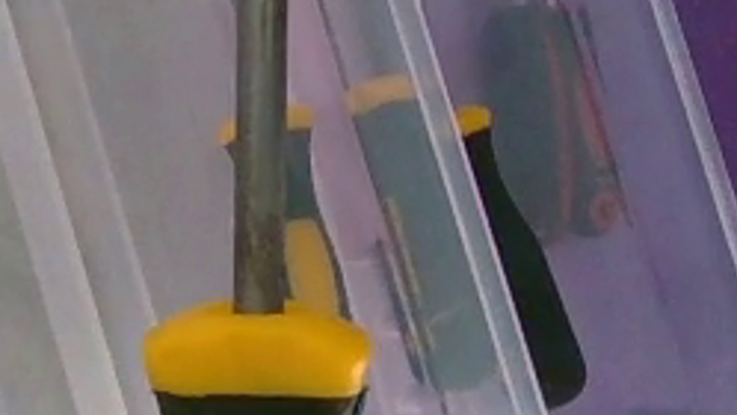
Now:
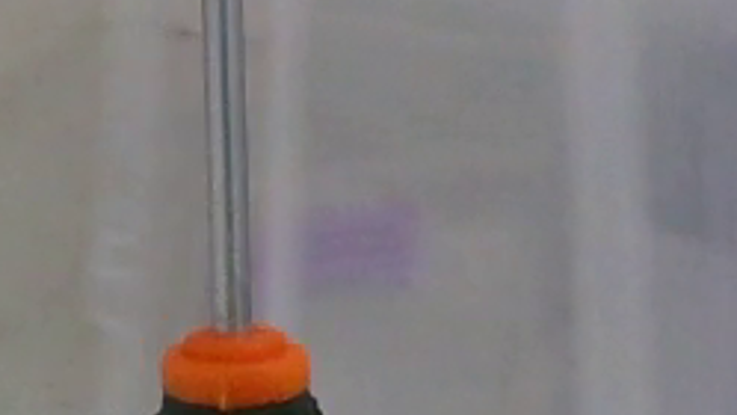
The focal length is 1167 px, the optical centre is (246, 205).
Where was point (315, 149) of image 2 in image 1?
out of view
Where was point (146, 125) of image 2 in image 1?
out of view
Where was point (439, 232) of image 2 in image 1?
out of view
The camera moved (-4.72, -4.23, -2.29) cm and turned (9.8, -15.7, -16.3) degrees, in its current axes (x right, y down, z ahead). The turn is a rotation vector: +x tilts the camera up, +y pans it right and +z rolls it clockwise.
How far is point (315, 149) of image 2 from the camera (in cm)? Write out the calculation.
Match in image 1: out of view, so can't triangulate
Depth by eye ≈ 31.8 cm
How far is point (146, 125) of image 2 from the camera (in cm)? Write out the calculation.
Match in image 1: out of view, so can't triangulate
Depth by eye ≈ 31.0 cm
